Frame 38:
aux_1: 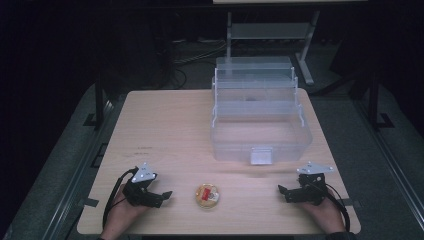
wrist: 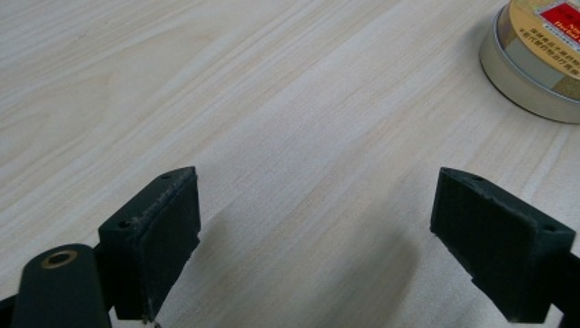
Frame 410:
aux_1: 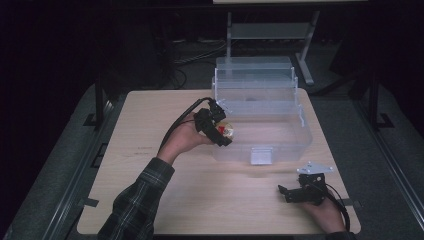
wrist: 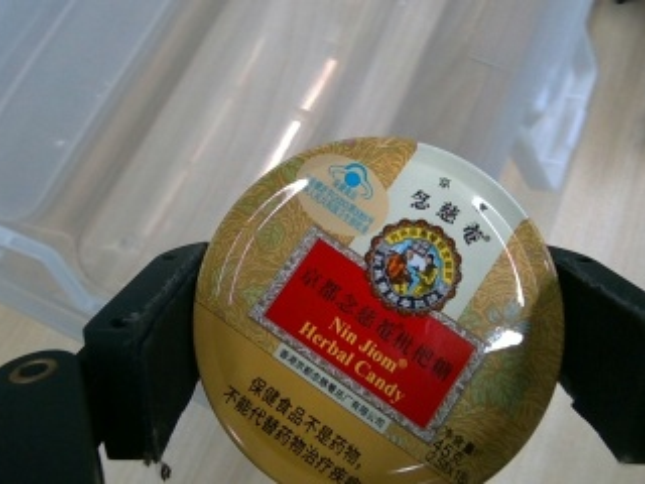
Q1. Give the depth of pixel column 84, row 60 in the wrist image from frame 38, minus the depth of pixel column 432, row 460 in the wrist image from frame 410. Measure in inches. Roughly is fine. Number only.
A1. 3

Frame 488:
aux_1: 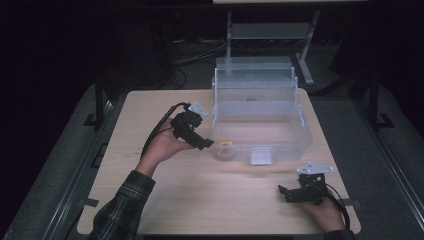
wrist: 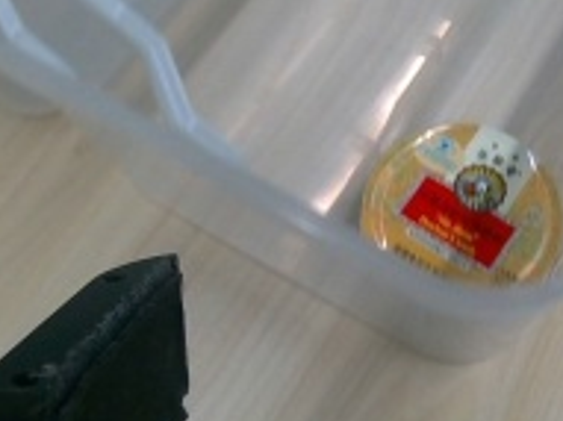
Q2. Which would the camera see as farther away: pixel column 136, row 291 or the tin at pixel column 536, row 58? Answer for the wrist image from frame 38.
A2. tin at pixel column 536, row 58

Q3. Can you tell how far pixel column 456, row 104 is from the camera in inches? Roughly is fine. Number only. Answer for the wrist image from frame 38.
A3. 5

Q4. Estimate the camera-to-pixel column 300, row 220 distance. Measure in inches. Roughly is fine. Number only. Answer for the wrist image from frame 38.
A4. 4

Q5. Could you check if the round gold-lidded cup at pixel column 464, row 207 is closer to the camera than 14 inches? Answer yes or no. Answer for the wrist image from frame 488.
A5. Yes.

